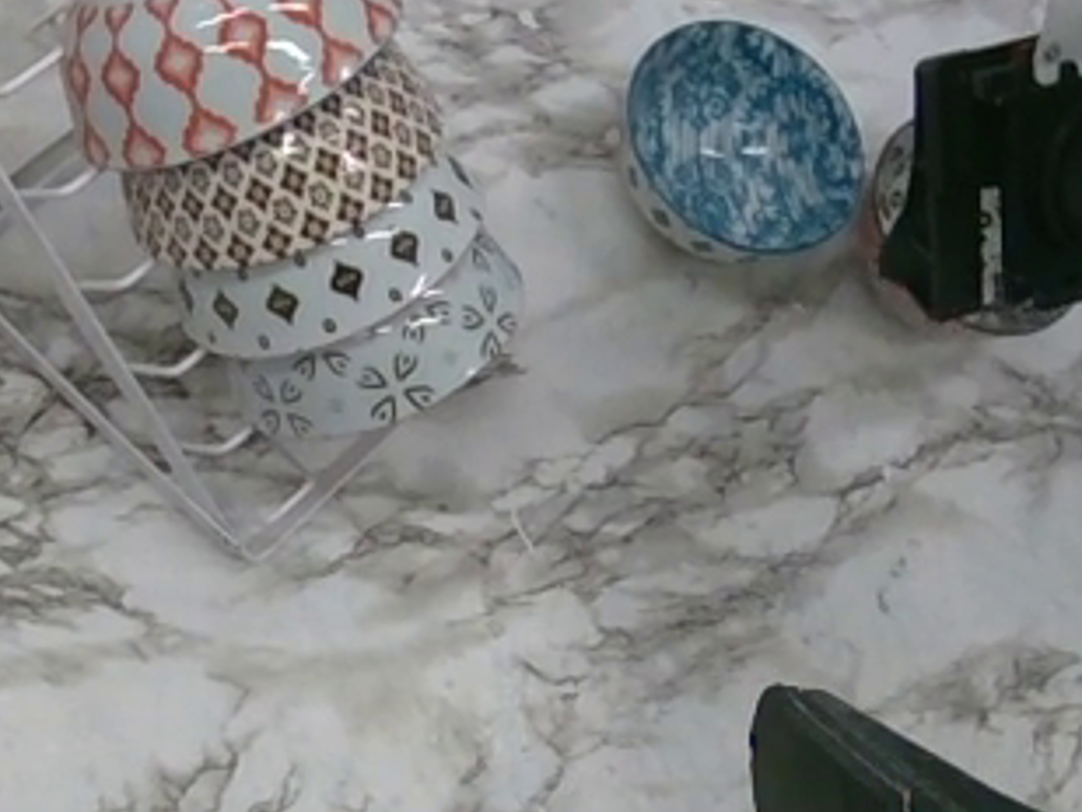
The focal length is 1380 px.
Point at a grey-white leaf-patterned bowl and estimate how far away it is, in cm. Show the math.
Pixel: (362, 386)
Endpoints: (254, 422), (521, 291)
Size in the image = √((521 - 254)² + (422 - 291)²) = 297 px
Real size ≈ 10.6 cm
Distance = focal length · real size / size in the image = 1380 · 10.6 / 297 = 49.3 cm
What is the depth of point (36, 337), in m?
0.560
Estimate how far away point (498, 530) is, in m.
0.596
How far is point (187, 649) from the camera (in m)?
0.546
